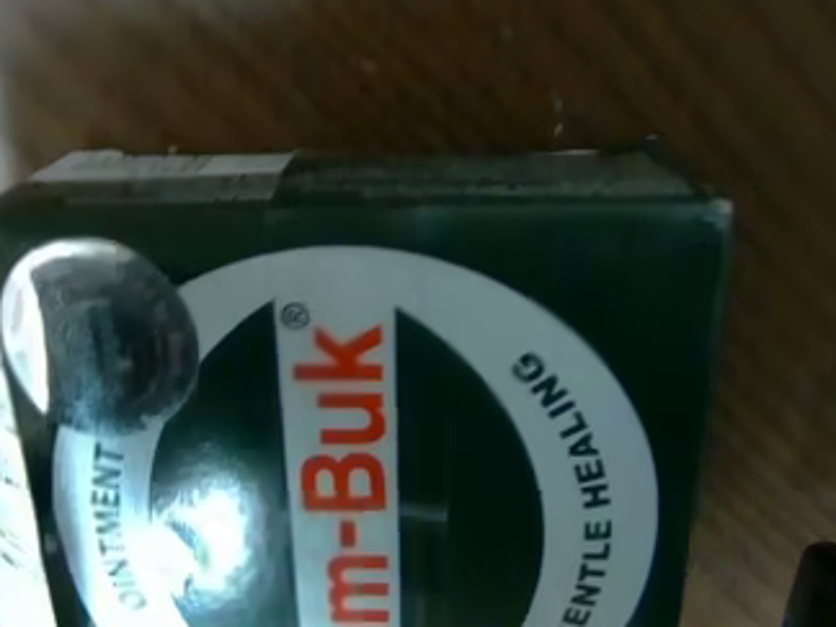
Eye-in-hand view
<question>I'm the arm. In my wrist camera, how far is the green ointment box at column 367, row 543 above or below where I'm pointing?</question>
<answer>I'd say 18 mm up.</answer>
